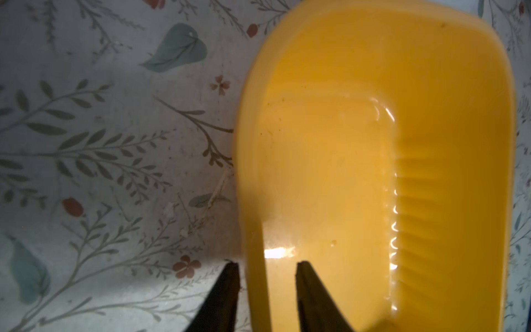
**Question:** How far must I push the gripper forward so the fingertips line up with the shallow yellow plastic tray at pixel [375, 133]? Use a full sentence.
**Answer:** Measured along the approach axis, the fingertips are short of the shallow yellow plastic tray at pixel [375, 133] by 7.1 cm.

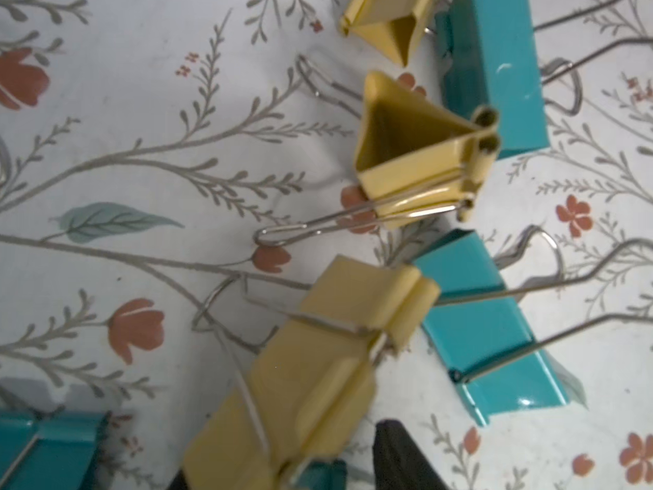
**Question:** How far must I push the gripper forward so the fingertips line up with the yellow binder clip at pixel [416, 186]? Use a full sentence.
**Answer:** Measured along the approach axis, the fingertips are short of the yellow binder clip at pixel [416, 186] by 2.3 cm.

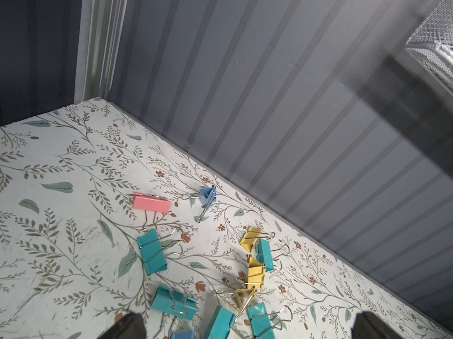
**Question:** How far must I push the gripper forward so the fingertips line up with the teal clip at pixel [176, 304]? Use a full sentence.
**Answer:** Measured along the approach axis, the fingertips are short of the teal clip at pixel [176, 304] by 11.6 cm.

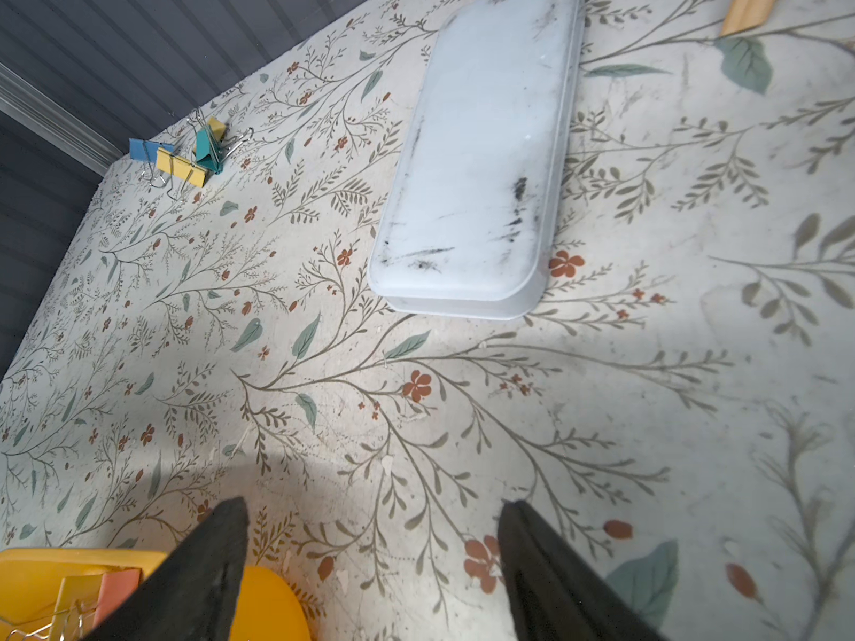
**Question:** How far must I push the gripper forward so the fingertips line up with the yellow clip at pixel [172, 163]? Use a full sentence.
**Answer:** Measured along the approach axis, the fingertips are short of the yellow clip at pixel [172, 163] by 36.3 cm.

